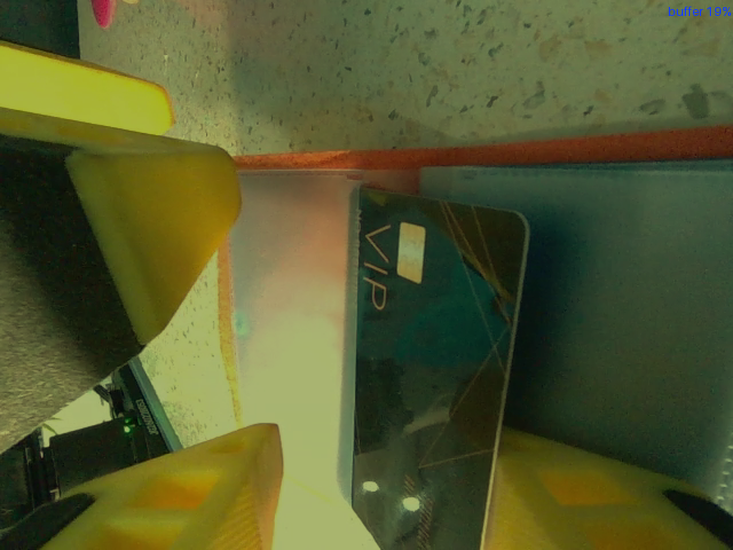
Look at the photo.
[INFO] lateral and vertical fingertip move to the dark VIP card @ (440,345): Right 12 mm and up 23 mm
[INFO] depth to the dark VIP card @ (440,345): 86 mm
